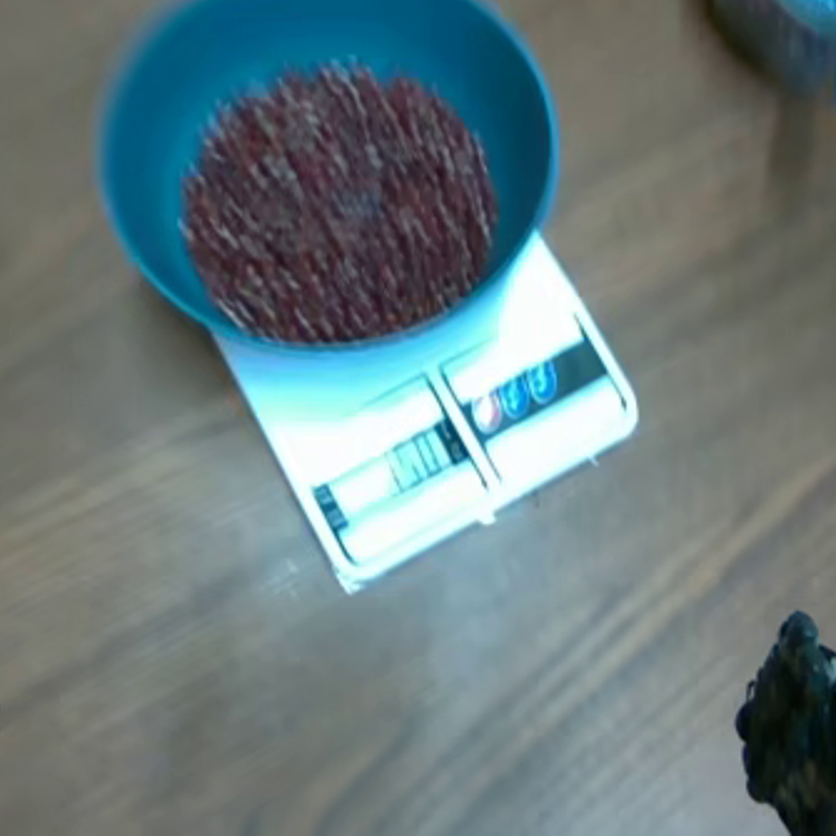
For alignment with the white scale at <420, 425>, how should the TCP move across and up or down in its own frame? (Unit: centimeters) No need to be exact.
2 cm right, then 10 cm down

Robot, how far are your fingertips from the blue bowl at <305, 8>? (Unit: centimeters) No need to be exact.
Roughly 31 cm

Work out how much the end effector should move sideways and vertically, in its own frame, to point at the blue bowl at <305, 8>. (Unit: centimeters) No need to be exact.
3 cm left, then 7 cm up

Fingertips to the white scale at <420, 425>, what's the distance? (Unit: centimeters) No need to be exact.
Roughly 26 cm

